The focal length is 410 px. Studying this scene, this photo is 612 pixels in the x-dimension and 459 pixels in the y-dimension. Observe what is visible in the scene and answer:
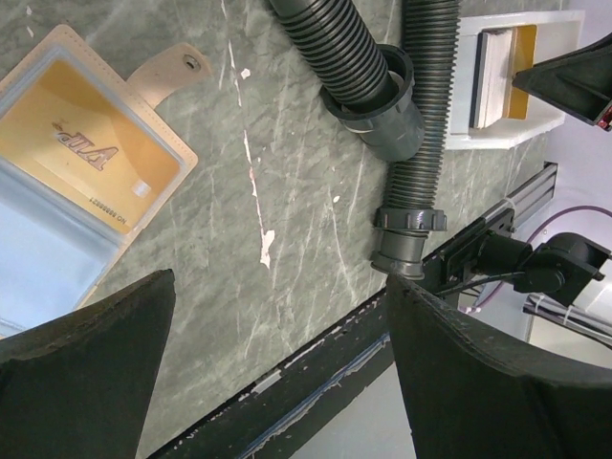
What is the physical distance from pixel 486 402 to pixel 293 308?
0.313m

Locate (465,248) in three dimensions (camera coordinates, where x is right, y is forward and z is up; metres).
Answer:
(0.220, 0.577, -0.026)

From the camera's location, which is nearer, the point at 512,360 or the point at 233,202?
the point at 512,360

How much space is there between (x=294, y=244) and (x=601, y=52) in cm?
31.3

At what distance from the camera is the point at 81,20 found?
0.206 metres

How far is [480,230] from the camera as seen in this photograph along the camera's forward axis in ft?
1.964

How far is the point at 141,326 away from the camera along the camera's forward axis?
116 millimetres

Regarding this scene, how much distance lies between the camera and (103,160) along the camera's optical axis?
224mm

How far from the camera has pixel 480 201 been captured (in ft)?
1.938

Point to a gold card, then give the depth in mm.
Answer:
(82,158), 218 mm

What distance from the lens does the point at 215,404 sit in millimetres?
346

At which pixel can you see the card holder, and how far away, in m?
(34,201), 0.207 m

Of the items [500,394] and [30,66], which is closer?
[500,394]

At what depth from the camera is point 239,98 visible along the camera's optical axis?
0.920 feet

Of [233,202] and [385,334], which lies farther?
[385,334]

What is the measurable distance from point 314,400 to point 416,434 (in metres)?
0.346

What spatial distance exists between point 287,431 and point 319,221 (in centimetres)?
22.0

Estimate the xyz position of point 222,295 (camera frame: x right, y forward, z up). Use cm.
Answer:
(-6.5, 31.8, -5.2)

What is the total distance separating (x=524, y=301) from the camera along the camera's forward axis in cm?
86.7
